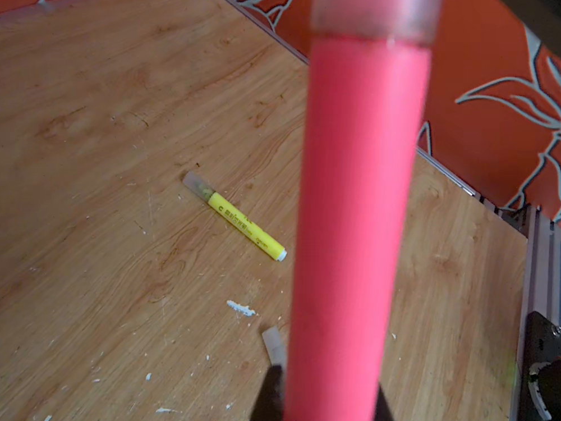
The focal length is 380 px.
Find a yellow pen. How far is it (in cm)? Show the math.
Location: (195, 182)
Endpoints: (185, 175), (284, 258)
Apparent size = sqrt((284 - 185)^2 + (258 - 175)^2) = 129 px
Actual size ≈ 13.7 cm
Depth = focal length * actual size / apparent size = 380 * 13.7 / 129 = 40.4 cm
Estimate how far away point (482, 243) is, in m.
0.550
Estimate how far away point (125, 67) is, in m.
0.479
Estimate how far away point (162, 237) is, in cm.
36.9
